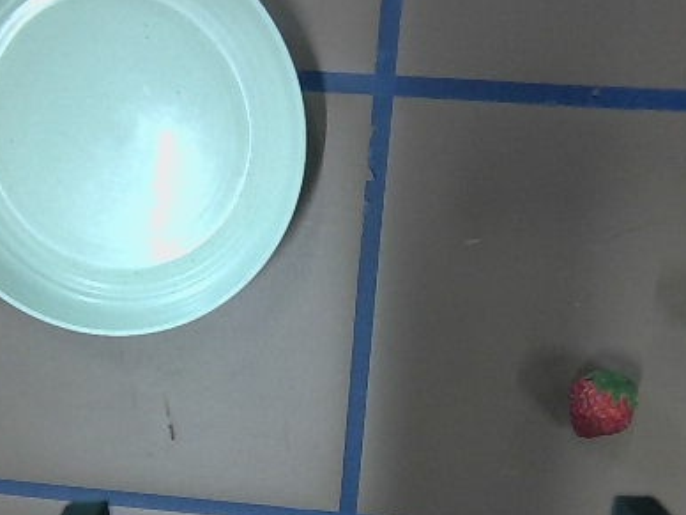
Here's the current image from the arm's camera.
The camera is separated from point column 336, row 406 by 44.0 cm.
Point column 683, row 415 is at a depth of 43.2 cm.
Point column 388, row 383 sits 43.6 cm from the camera.
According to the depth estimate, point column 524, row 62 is 40.2 cm from the camera.
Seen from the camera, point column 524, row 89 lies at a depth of 40.4 cm.
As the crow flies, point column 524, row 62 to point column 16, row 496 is 36.2 cm.
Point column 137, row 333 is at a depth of 41.0 cm.
